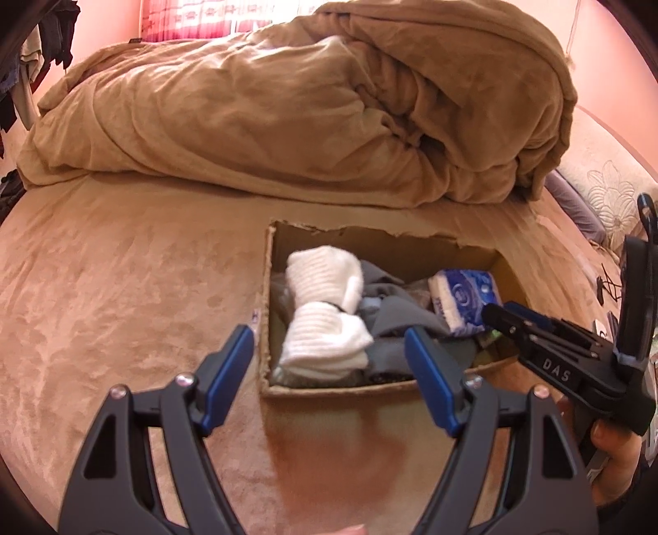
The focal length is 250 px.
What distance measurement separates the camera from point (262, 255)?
0.25 m

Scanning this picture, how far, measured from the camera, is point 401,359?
0.14 meters

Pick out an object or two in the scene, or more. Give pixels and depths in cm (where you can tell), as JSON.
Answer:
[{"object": "floral pillow", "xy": [613, 198]}, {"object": "big tan duvet", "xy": [309, 103], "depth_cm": 24.3}, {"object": "blue tissue pack", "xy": [465, 296], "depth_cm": 19.2}, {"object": "open cardboard box", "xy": [267, 288], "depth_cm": 15.0}, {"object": "tan bed sheet", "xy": [123, 288], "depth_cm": 19.2}]

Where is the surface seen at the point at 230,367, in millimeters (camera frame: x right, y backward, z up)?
(-38, -88, -40)

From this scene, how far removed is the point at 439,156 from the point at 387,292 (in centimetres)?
28.9

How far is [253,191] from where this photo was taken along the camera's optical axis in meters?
0.31

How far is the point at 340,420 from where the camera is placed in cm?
16.7

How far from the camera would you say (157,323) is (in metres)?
0.18

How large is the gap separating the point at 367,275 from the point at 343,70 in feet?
0.81

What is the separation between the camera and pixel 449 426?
6.4 centimetres

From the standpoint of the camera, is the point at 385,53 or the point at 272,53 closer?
the point at 272,53

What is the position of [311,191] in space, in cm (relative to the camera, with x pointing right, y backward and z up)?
(-2.1, -32.4, 9.8)

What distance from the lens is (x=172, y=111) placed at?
0.24 meters

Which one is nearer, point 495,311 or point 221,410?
point 221,410

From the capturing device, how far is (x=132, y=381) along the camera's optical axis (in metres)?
0.14

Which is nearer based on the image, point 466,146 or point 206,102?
point 206,102

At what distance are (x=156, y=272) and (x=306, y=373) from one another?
0.616 feet

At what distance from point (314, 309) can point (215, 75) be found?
1.056 ft
